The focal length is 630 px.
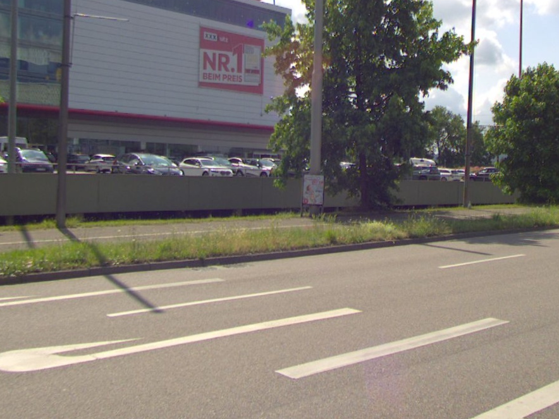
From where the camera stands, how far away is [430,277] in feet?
31.0

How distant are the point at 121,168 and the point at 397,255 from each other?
42.5ft

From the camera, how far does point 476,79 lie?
24.7 m

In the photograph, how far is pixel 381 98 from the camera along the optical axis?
818 inches

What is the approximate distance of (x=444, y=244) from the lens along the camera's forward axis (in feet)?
46.4

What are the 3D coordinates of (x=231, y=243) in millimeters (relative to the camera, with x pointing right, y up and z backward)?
(-907, -617, -11949)

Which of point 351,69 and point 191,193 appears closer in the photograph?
point 351,69

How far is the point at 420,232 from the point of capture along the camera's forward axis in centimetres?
1486

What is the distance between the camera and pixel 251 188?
25.8 m

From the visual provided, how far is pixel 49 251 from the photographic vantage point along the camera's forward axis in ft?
33.6

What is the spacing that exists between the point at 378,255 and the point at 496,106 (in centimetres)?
2158

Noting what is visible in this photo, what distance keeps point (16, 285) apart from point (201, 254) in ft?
10.5

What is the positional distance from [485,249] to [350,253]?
2.96 metres

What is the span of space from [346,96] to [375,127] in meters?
2.43

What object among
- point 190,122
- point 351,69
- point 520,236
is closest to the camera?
point 520,236

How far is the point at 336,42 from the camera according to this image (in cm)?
2133

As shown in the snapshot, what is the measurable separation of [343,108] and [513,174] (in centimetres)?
1315

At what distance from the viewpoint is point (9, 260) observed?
9300 millimetres

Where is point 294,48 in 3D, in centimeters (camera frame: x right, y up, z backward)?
(54, 527, -2113)

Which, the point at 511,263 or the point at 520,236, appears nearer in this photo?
the point at 511,263

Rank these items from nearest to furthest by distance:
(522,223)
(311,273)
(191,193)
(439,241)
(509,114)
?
(311,273) → (439,241) → (522,223) → (191,193) → (509,114)

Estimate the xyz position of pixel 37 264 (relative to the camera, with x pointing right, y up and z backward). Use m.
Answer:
(-3.54, -0.77, -9.32)

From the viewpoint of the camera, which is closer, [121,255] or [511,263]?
[121,255]
